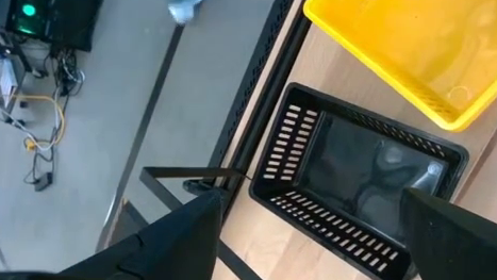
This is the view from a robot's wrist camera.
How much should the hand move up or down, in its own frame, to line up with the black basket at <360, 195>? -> 9.8 centimetres down
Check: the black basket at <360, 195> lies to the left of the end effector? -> No
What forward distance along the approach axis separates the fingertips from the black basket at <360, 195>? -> 18.9 centimetres
